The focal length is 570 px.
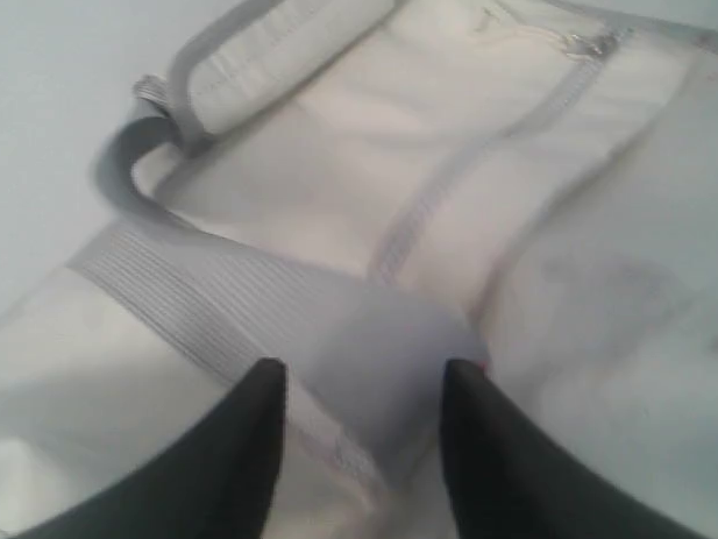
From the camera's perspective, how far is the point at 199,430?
87 mm

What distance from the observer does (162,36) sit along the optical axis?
25.1 cm

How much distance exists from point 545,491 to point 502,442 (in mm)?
13

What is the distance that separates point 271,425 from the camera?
10.0 cm

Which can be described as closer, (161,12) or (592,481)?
(592,481)

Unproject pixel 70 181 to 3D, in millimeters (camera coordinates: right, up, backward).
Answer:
(-116, 36, -231)

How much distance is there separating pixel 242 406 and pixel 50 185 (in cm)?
17.9

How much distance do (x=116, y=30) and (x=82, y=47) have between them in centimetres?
1.6

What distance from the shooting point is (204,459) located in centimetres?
7.9

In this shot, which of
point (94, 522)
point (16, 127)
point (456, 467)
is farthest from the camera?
point (16, 127)

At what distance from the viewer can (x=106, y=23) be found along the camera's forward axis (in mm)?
243

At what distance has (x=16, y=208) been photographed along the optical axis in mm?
224

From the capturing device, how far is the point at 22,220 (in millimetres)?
224

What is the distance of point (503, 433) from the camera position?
8.8 centimetres

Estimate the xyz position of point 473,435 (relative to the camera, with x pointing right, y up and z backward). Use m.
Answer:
(0.019, -0.028, -0.098)

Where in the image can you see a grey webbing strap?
(258, 309)

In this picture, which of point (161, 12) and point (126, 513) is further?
point (161, 12)
